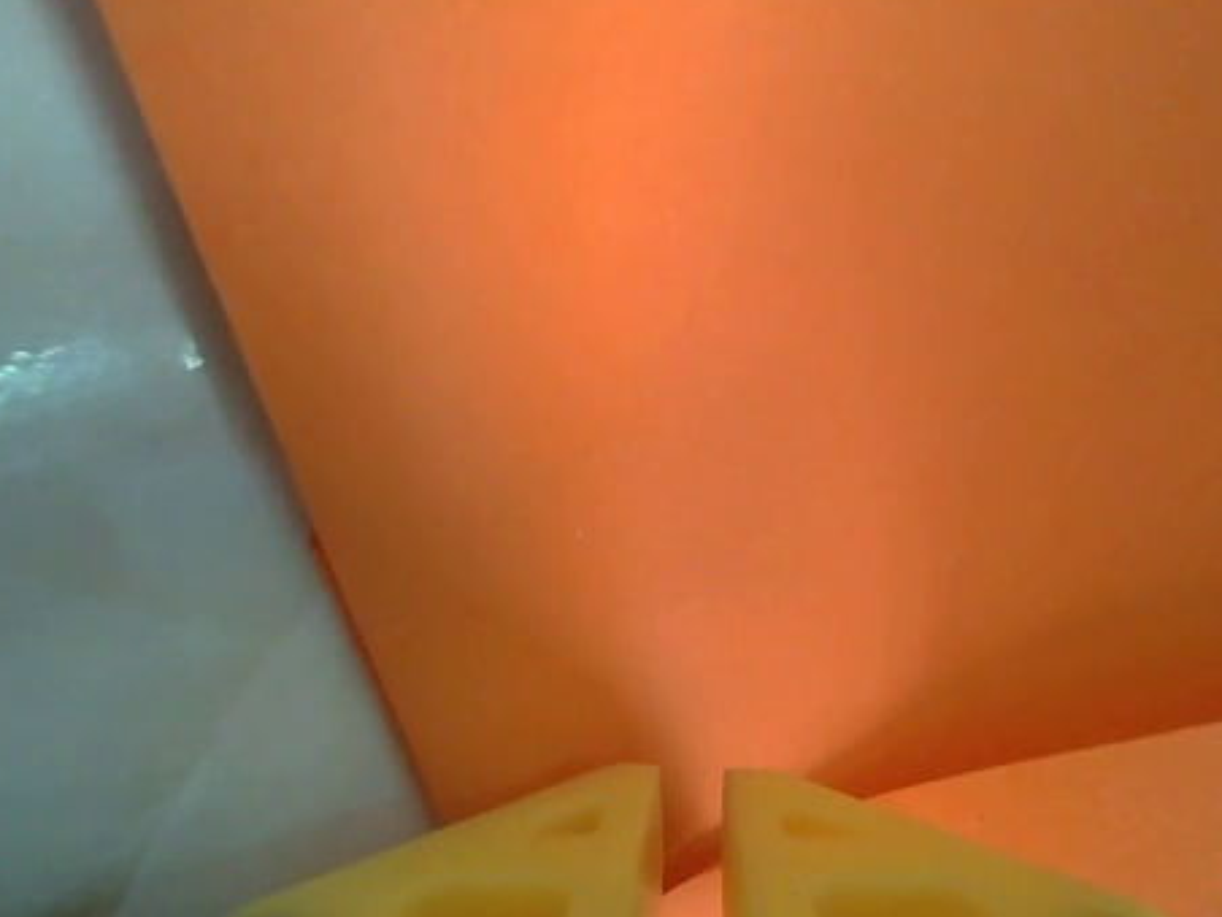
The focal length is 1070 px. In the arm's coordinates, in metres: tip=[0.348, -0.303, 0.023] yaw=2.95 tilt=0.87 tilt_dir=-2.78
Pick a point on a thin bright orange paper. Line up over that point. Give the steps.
Thin bright orange paper: at (796, 223)
Spot straight below the gripper: (694, 816)
Error right in the picture ≈ 0.013 m
Error up in the picture ≈ 0.053 m
Picture right, in the arm's axes = (cos(yaw), sin(yaw)) = (cos(2.95), sin(2.95)) = (-0.982, 0.190)
Picture up, in the arm's axes = (-sin(yaw), cos(yaw)) = (-0.190, -0.982)
Move = error right × picture right + error up × picture up = 0.013 × (-0.982, 0.190) + 0.053 × (-0.190, -0.982) = (-0.023, -0.050) m
Target = tip + move = (0.348, -0.303) + (-0.023, -0.050) = (0.325, -0.353) m
Length of the move = √((-0.023)² + (-0.050)²) = 0.055 m
Lined up to begin with (within 0.02 m)? 0.055 ≥ 0.02, so no
